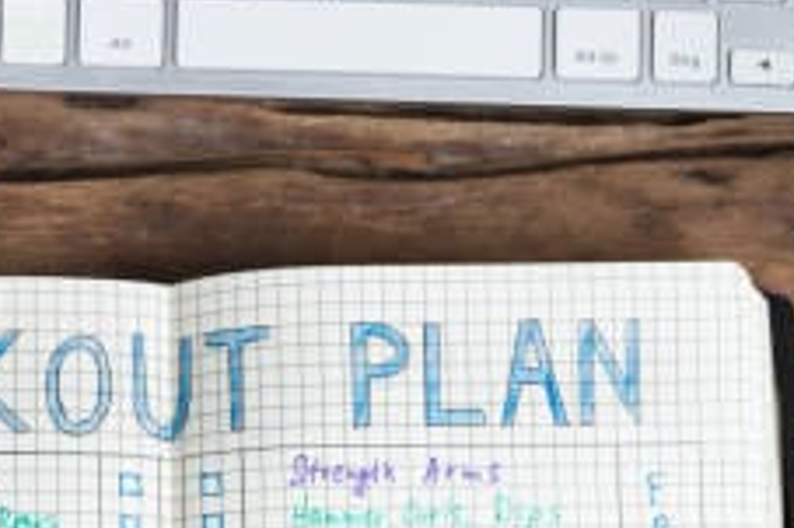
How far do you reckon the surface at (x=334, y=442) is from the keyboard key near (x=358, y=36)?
103 millimeters
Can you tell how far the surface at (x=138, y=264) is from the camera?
771 millimeters
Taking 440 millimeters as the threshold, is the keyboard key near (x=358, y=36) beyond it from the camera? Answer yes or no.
Yes
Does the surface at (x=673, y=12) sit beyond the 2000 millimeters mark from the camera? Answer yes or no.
No
